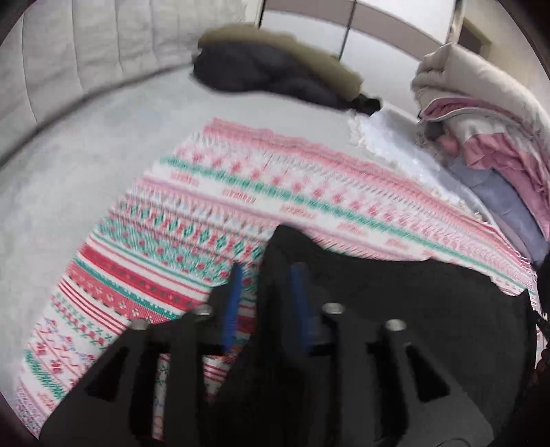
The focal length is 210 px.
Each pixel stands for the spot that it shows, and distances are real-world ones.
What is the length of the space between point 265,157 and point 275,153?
0.88 inches

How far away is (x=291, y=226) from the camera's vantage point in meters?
0.227

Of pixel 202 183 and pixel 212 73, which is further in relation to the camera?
pixel 212 73

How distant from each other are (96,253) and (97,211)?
0.061 m

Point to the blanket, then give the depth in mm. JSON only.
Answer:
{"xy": [241, 193], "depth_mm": 249}

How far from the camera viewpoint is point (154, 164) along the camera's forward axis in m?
0.257

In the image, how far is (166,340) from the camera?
0.066 metres

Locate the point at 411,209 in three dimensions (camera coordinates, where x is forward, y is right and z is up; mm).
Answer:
(304, 244, 15)

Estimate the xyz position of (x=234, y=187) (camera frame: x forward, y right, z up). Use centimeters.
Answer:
(25.4, -4.3, 3.7)

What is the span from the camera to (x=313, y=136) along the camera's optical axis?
0.396 m

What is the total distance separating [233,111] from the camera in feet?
1.352

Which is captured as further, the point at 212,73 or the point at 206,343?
the point at 212,73

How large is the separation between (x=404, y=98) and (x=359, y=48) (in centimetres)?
58.2

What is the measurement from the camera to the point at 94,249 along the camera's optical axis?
0.161 meters

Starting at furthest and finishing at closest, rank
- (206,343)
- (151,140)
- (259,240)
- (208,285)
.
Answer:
(151,140), (259,240), (208,285), (206,343)

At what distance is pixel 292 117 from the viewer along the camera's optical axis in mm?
439

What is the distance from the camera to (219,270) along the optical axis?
7.12 inches

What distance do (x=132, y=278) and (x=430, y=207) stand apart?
1.560 ft
